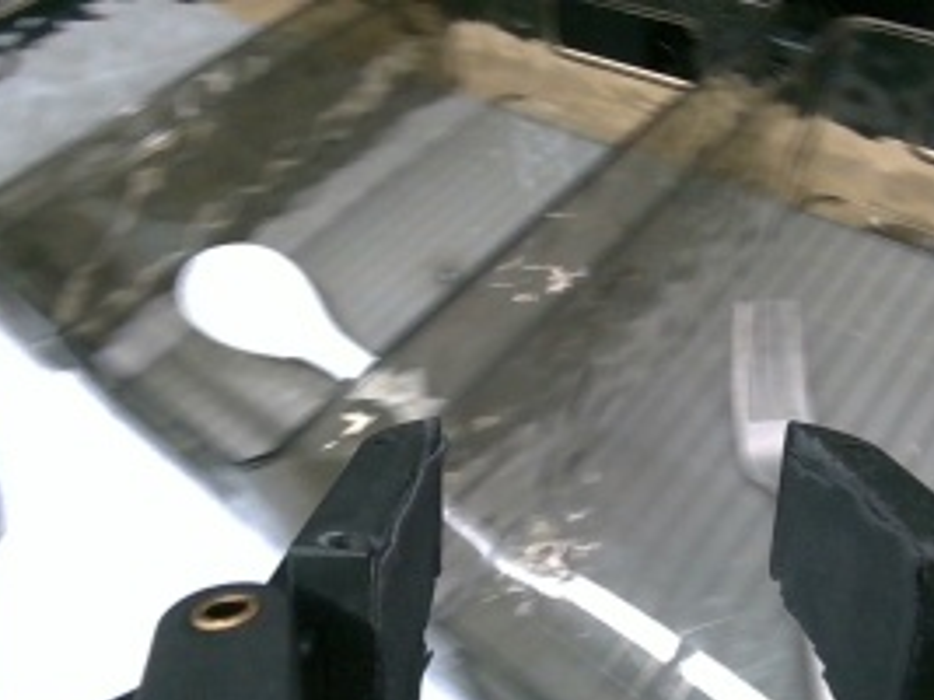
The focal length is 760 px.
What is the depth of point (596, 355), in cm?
23.4
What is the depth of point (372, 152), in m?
0.367
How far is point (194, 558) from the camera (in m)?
0.250
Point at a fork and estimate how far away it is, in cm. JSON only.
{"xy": [767, 397], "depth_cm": 26.4}
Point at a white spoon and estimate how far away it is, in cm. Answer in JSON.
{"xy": [257, 306], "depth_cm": 30.1}
